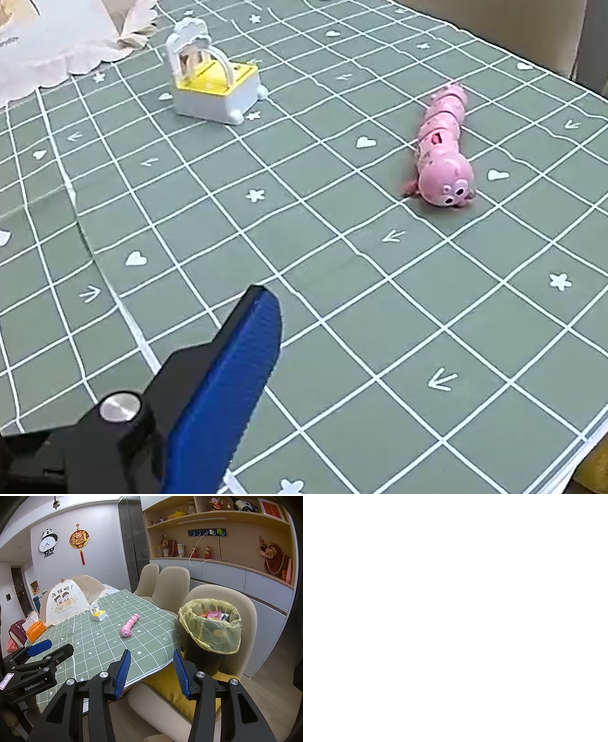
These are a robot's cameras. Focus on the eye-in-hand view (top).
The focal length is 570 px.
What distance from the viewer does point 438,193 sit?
362mm

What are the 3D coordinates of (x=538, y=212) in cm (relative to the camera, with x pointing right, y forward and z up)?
(16.0, 36.4, 2.2)

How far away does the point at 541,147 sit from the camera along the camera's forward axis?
16.09 inches

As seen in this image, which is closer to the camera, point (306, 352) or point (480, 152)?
point (306, 352)

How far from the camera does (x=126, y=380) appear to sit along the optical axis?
1.019 ft

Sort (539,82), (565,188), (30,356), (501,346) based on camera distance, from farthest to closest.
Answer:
(539,82) > (565,188) > (30,356) > (501,346)

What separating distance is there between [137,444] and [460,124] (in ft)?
1.30

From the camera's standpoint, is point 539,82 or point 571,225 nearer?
point 571,225

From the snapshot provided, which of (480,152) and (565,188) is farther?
(480,152)

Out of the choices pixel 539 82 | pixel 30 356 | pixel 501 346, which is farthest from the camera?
pixel 539 82

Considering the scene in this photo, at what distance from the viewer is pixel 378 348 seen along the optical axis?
12.19 inches

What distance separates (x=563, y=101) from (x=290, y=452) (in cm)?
37.9

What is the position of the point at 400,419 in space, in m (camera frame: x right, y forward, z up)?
(0.045, 0.277, -0.089)

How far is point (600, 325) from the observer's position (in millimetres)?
291

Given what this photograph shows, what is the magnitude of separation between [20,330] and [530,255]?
34.0cm

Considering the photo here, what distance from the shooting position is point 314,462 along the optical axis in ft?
0.88

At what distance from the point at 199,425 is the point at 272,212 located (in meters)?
0.32

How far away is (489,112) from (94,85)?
0.41 metres

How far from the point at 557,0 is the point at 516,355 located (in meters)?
0.86

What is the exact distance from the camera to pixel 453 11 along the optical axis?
3.522ft

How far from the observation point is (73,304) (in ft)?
1.17

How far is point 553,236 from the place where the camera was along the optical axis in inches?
13.69

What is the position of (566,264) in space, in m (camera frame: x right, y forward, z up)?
(0.162, 0.329, -0.015)
